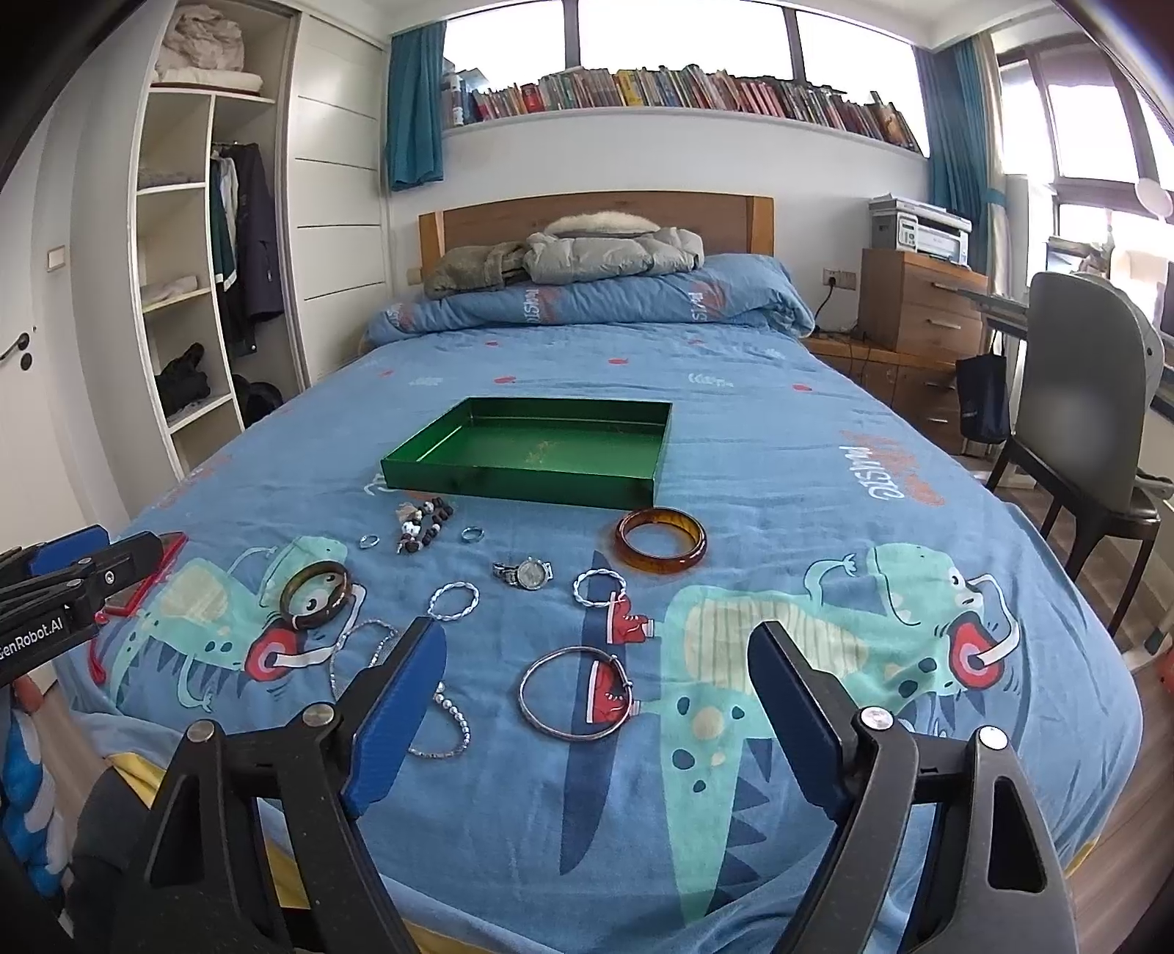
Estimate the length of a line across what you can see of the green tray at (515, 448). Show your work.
True size ≈ 30.7 cm
Edges: (404, 442), (662, 456)
Size in the image = sqrt((662 - 404)^2 + (456 - 442)^2) = 258 px
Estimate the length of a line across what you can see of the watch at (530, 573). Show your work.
True size ≈ 4.0 cm
Edges: (502, 579), (552, 570)
Size in the image = sqrt((552 - 502)^2 + (579 - 570)^2) = 51 px
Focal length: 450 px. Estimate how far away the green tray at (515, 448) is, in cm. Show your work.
Distance from the camera = focal length * true size / size in the image = 450 * 30.7 / 258 = 53.5 cm
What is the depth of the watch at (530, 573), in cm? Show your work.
Distance from the camera = focal length * true size / size in the image = 450 * 4.0 / 51 = 35.3 cm
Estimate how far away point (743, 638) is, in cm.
27.9
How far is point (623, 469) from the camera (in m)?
0.49
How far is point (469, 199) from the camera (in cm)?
165.2
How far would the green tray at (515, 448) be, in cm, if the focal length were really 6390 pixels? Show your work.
Distance from the camera = focal length * true size / size in the image = 6390 * 30.7 / 258 = 760.4 cm
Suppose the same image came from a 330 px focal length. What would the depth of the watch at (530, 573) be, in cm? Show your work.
Distance from the camera = focal length * true size / size in the image = 330 * 4.0 / 51 = 25.9 cm
